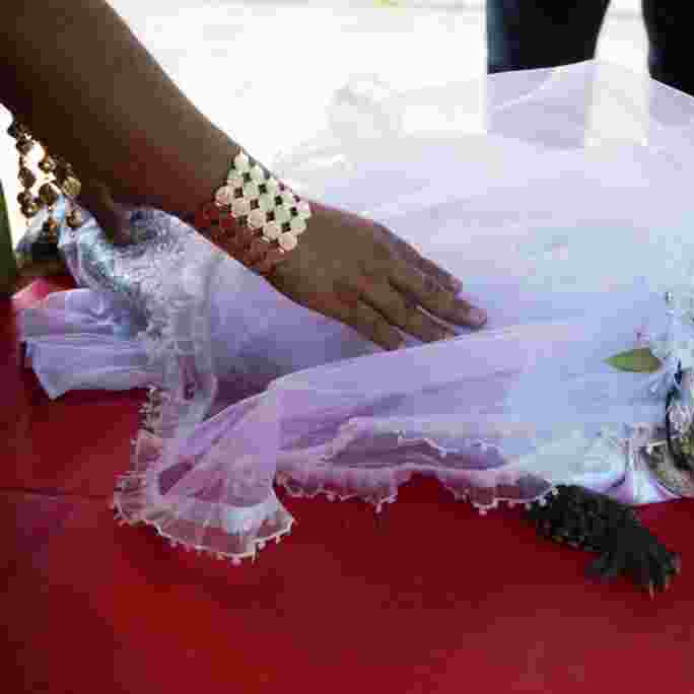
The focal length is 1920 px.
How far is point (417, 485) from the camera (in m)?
1.453
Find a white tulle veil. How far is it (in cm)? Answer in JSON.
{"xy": [475, 399], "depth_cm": 141.6}
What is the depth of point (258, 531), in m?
1.377
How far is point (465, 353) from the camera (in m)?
1.410
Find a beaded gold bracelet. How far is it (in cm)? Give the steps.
Location: (254, 216)
Endpoints: (224, 183), (286, 254)
Apparent size = √((286 − 224)² + (254 − 183)²) = 94 px
Real size ≈ 6.8 cm
Distance from the camera = focal length × real size ÷ apparent size = 1920 × 6.8 ÷ 94 = 138.9 cm
